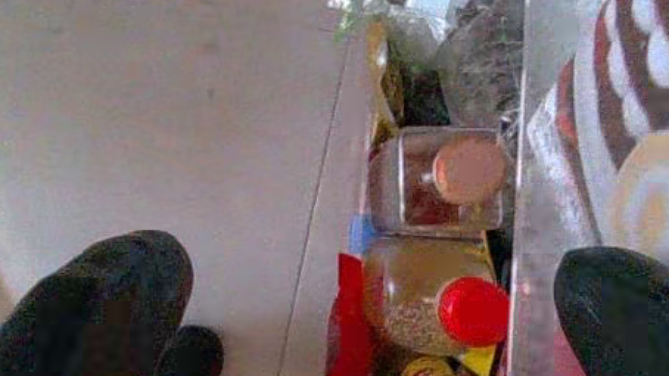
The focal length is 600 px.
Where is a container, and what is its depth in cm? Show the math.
Position in the image: (433, 177)
Opposite edges: (369, 182), (503, 182)
Apparent span = 503 - 369 = 134 px
True span ≈ 8.6 cm
Distance from the camera = focal length × true span / apparent span = 600 × 8.6 / 134 = 38.5 cm
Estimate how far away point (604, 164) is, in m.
0.131
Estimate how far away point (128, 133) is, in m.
0.639
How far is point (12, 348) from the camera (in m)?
0.064
